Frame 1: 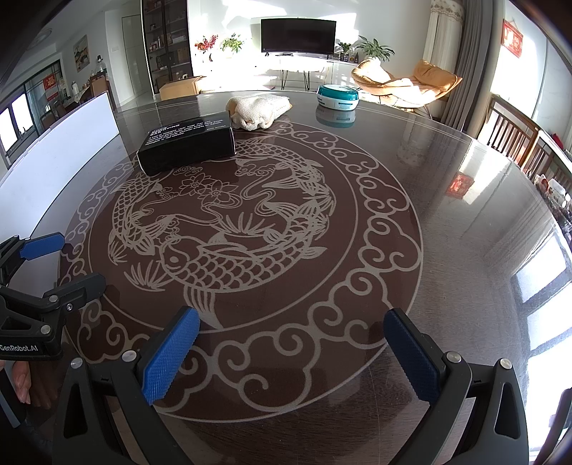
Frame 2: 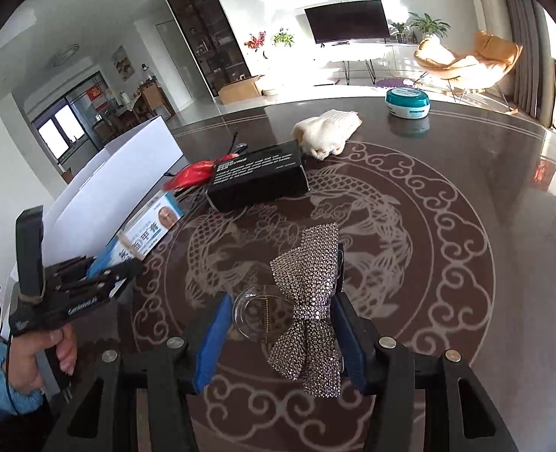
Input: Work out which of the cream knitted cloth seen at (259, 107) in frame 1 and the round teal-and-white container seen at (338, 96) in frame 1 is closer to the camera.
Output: The cream knitted cloth.
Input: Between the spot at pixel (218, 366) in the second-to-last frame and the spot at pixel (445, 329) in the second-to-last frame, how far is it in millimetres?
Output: 137 mm.
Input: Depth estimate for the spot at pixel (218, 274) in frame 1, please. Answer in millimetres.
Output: 130 mm.
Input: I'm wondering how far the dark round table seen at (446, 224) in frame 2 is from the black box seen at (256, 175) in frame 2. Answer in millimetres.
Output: 178 mm.
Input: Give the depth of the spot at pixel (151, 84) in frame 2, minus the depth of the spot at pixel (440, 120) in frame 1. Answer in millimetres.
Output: 1458 mm.
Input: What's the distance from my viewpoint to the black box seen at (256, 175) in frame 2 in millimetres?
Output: 221 mm.
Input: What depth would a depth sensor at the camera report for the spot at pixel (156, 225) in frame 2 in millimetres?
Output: 247 mm.
